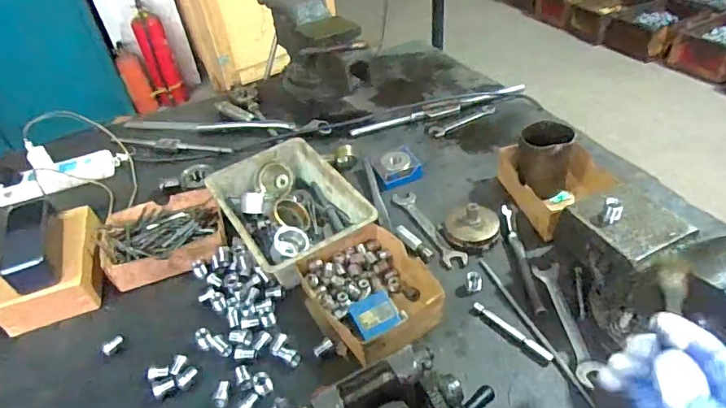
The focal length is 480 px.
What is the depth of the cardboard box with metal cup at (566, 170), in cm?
70.7
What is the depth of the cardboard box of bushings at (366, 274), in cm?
60.8
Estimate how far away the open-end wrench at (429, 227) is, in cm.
71.6
